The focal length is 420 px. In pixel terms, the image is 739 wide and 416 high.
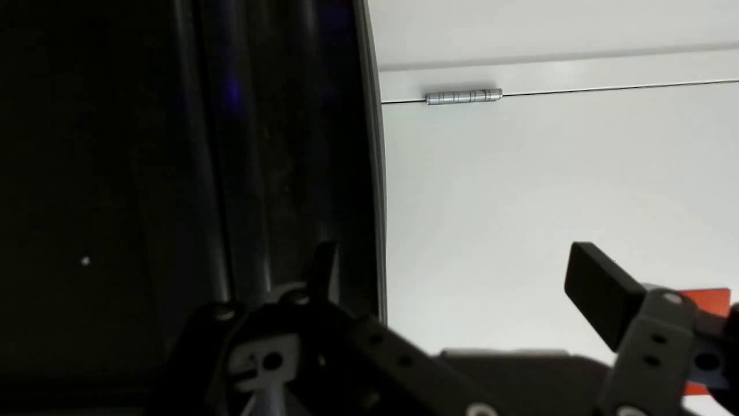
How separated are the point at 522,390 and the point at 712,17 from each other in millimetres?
814

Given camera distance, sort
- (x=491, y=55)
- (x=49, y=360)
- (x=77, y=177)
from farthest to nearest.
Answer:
(x=491, y=55) → (x=49, y=360) → (x=77, y=177)

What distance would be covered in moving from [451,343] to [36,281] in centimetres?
65.1

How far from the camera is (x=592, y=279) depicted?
0.465ft

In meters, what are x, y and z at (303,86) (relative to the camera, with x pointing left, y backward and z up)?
(0.030, -0.183, 0.053)

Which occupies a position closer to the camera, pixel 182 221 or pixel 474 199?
pixel 182 221

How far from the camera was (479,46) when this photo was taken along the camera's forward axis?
2.198ft

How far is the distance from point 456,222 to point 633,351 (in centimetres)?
64.0

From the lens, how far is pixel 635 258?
0.721 metres

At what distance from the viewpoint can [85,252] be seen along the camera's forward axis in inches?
8.72

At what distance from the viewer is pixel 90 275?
225mm

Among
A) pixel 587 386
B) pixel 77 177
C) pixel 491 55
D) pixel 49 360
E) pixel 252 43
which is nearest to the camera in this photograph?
pixel 587 386

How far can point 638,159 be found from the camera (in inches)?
27.25

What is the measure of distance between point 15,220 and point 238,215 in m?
0.137

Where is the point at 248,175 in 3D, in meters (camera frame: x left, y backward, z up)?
(0.053, -0.180, 0.015)

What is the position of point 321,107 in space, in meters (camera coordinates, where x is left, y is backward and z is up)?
(0.023, -0.185, 0.045)

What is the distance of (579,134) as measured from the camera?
0.689 meters

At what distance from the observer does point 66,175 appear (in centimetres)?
21.1

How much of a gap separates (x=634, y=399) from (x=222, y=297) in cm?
16.0

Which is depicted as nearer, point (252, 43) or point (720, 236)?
point (252, 43)

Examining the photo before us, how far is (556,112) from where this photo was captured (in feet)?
2.247

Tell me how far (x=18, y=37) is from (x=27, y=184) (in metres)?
0.071

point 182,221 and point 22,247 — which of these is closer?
point 182,221
